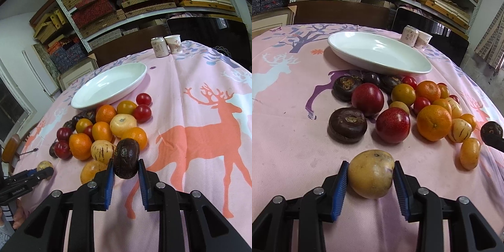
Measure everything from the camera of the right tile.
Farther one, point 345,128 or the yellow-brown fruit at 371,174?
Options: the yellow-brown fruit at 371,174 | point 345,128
point 345,128
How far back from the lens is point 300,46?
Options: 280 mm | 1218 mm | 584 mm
280 mm
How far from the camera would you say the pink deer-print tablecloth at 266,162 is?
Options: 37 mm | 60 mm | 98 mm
98 mm
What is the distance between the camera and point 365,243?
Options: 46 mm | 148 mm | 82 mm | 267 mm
82 mm
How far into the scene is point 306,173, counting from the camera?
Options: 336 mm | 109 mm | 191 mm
109 mm
